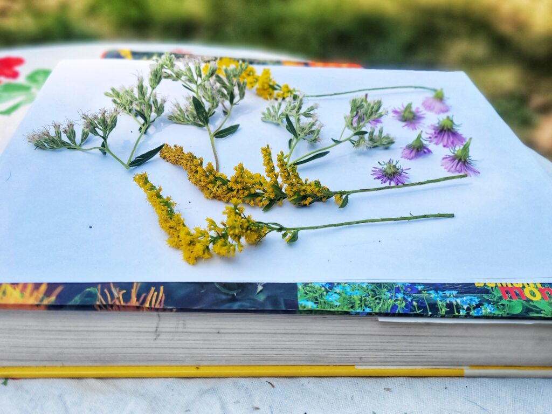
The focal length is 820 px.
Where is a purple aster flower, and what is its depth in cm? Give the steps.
Pixel: (446, 134)
Edge pixels: (431, 128), (465, 138)
Apparent size = √((465 − 431)² + (138 − 128)²) = 35 px
True size ≈ 2.1 cm
Distance = focal length × true size ÷ apparent size = 820 × 2.1 ÷ 35 = 49.2 cm
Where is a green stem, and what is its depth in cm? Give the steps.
Pixel: (366, 221)
Edge pixels: (282, 229), (453, 214)
Apparent size = √((453 − 282)² + (229 − 214)²) = 172 px
True size ≈ 8.8 cm
Distance = focal length × true size ÷ apparent size = 820 × 8.8 ÷ 172 = 42.0 cm
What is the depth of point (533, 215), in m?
0.437
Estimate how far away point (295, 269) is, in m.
0.395
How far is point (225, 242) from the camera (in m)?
0.383
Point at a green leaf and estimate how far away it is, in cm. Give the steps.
Pixel: (312, 158)
Edge pixels: (293, 164), (329, 152)
Apparent size = √((329 − 293)² + (164 − 152)²) = 38 px
True size ≈ 2.1 cm
Distance = focal length × true size ÷ apparent size = 820 × 2.1 ÷ 38 = 45.3 cm
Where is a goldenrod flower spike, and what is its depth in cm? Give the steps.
Pixel: (227, 228)
Edge pixels: (161, 228), (451, 214)
Apparent size = √((451 − 161)² + (228 − 214)²) = 290 px
True size ≈ 13.8 cm
Distance = focal length × true size ÷ apparent size = 820 × 13.8 ÷ 290 = 39.0 cm
